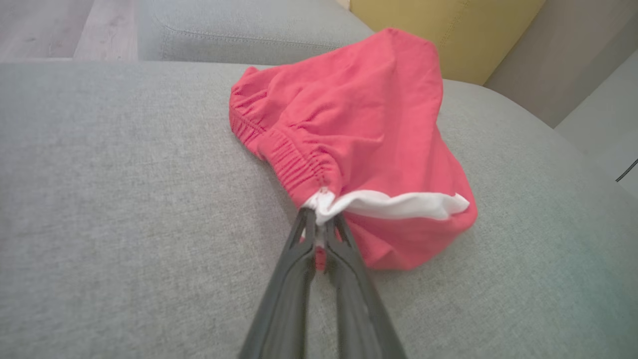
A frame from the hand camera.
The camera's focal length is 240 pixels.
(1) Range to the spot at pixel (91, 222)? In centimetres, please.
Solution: Looks like 11.6 centimetres.
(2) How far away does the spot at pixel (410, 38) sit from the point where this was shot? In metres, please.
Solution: Estimated at 0.202 metres.
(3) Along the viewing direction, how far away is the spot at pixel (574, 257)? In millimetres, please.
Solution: About 204 millimetres from the camera.
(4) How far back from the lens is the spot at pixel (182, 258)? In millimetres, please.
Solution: The spot at pixel (182, 258) sits about 117 millimetres away.
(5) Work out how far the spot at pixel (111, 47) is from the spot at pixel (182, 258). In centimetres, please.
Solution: I'd say 119.8 centimetres.
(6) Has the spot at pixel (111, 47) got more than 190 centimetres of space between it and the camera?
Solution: No
